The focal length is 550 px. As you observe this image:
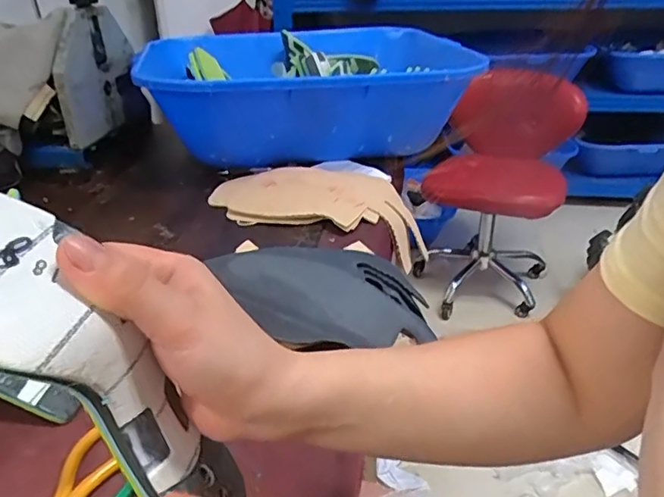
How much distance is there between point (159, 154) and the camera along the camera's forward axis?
1.066 meters

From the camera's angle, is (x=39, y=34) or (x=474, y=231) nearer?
(x=39, y=34)

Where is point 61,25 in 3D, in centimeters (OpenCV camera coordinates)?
(-41.0, -33.9, 83.4)

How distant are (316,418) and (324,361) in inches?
1.11

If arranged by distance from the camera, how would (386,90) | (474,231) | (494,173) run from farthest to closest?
(474,231), (494,173), (386,90)

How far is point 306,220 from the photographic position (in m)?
0.766

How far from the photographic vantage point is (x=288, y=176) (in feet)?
2.844

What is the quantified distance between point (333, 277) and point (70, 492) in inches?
12.20

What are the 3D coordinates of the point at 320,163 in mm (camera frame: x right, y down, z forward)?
(-20, -146, 938)

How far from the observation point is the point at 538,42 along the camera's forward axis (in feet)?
6.973

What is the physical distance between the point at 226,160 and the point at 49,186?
0.944ft

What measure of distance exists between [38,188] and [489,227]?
1.319m

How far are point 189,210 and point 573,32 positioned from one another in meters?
1.892

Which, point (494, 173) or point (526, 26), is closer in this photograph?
point (494, 173)

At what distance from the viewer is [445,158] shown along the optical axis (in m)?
1.874

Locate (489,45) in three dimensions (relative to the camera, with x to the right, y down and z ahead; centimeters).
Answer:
(61.3, -79.3, 214.3)

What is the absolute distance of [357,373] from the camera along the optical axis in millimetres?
287

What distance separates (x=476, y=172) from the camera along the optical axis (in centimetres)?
170.3

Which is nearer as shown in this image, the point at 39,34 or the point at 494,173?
the point at 39,34

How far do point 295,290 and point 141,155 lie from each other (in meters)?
0.573

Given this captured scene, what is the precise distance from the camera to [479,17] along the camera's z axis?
2180 mm

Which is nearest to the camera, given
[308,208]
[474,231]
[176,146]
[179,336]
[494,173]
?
[179,336]

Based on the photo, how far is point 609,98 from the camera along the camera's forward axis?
205.7 cm
